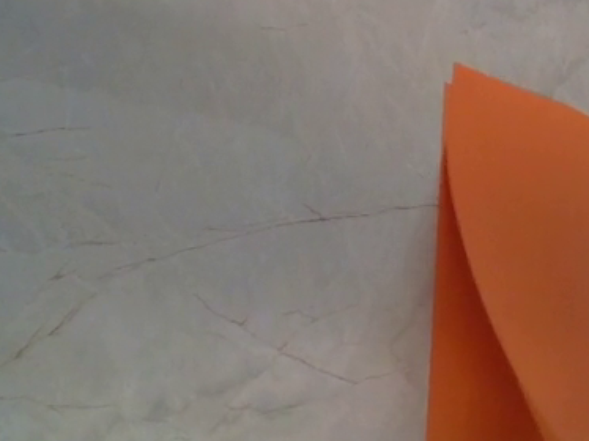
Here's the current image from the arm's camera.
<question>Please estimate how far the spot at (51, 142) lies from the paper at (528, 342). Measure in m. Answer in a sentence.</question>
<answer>The straight-line distance between the spot at (51, 142) and the paper at (528, 342) is 0.187 m.</answer>
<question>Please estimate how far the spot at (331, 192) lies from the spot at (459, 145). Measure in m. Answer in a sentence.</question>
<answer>The straight-line distance between the spot at (331, 192) and the spot at (459, 145) is 0.060 m.</answer>
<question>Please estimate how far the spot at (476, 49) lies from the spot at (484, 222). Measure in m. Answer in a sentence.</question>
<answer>The straight-line distance between the spot at (476, 49) and the spot at (484, 222) is 0.061 m.</answer>
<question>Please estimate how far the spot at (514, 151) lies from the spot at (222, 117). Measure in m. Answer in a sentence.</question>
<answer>The straight-line distance between the spot at (514, 151) and the spot at (222, 117) is 0.125 m.</answer>
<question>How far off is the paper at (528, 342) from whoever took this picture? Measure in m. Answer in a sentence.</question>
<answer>From the viewpoint of this photo, the paper at (528, 342) is 0.238 m away.</answer>
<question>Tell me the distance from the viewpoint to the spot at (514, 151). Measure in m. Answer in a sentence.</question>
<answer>The spot at (514, 151) sits 0.236 m from the camera.</answer>
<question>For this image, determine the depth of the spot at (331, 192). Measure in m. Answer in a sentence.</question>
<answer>The spot at (331, 192) has a depth from the camera of 0.183 m.</answer>
